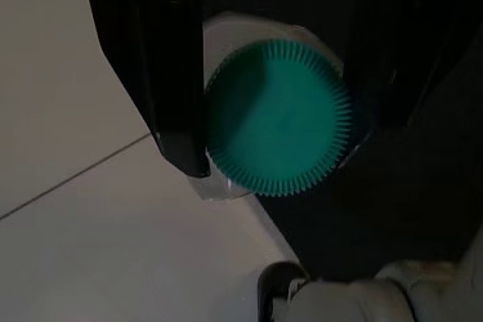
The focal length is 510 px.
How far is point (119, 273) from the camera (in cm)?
58.1
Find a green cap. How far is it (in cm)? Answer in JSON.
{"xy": [276, 99], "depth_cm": 9.5}
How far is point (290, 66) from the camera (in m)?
0.093
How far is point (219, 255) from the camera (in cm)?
58.6
